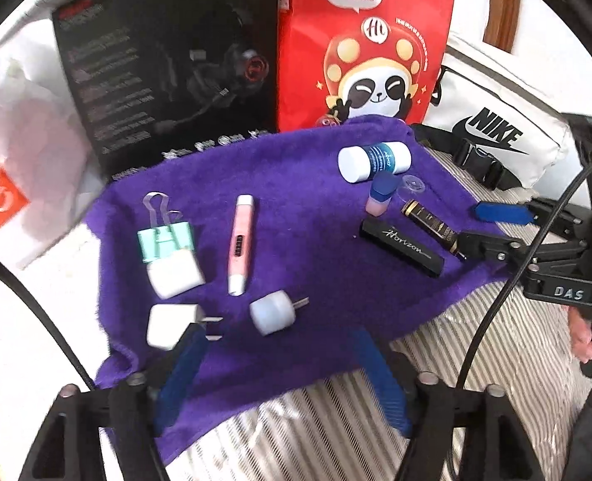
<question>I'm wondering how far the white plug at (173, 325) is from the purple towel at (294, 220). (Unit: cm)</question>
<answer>approx. 13 centimeters</answer>
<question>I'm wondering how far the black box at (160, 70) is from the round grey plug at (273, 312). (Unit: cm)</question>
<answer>approx. 23 centimeters</answer>
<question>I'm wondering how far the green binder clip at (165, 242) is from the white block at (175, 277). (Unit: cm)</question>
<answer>approx. 4 centimeters</answer>
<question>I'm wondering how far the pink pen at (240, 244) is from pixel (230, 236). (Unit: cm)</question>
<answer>approx. 3 centimeters</answer>
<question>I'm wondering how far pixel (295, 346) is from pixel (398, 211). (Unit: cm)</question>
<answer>approx. 16 centimeters</answer>
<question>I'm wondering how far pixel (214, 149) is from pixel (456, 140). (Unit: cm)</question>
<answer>approx. 33 centimeters</answer>
